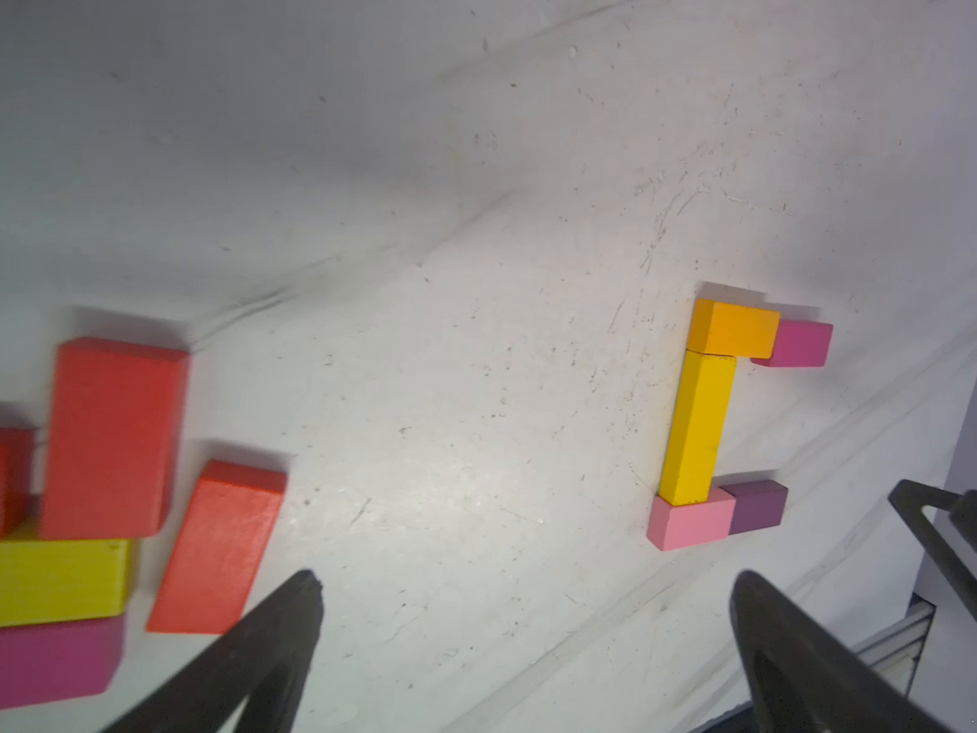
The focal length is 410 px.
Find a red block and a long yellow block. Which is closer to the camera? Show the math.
Red block: at (119, 390), depth ≈ 13.2 cm
Long yellow block: at (709, 372), depth ≈ 24.5 cm
Depths: 13.2 < 24.5
Closer to the camera: red block
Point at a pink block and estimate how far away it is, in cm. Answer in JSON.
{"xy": [684, 525], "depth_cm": 26.4}
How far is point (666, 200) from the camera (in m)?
0.224
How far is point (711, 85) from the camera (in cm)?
22.1
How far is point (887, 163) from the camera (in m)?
0.300
